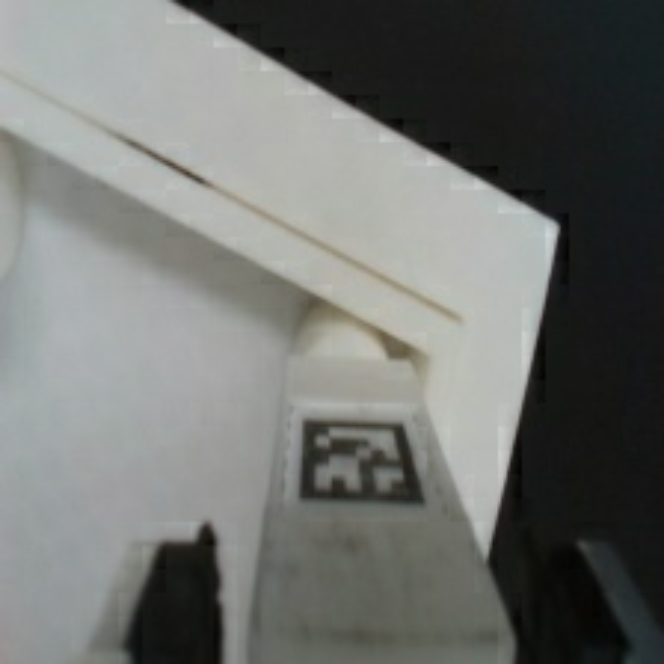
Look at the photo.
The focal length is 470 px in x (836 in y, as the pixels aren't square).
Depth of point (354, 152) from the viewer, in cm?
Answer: around 11.8 cm
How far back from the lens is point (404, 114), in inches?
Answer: around 5.7 in
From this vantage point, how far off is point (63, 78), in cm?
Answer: around 11.2 cm
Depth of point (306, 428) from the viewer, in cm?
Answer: around 8.8 cm
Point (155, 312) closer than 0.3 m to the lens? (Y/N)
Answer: Y
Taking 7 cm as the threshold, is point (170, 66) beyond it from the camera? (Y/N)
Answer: Y
